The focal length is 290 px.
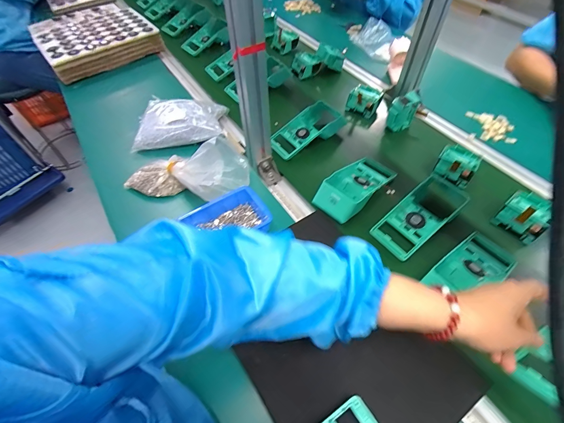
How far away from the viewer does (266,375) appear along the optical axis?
397 millimetres

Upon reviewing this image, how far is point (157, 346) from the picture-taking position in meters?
0.247

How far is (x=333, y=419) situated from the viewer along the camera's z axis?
34.0cm

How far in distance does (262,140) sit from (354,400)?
449 mm

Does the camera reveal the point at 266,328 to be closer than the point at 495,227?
Yes

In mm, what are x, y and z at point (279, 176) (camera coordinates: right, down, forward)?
(-6, -77, 638)

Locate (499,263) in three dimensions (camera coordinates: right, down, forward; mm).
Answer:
(365, 88, 493)

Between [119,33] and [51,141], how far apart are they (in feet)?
3.749

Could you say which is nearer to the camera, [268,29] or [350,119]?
[350,119]

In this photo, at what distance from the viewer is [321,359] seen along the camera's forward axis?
0.395 meters

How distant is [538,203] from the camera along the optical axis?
0.540m

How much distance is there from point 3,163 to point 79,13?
71.0cm

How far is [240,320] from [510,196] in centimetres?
56.2

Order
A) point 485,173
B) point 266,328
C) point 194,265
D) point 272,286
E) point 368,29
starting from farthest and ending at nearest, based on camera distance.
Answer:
point 368,29 > point 485,173 > point 266,328 > point 272,286 > point 194,265

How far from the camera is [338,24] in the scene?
3.809 ft

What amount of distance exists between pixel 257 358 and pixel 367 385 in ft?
0.490

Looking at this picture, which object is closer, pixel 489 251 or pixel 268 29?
pixel 489 251

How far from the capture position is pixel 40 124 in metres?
1.910

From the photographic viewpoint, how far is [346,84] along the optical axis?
899 millimetres

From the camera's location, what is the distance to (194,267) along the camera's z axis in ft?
0.806

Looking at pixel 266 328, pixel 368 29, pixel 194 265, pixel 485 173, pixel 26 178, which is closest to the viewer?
pixel 194 265

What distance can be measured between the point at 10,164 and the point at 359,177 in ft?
4.995

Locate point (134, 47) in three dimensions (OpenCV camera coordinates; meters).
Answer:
(-0.458, -0.511, 0.917)
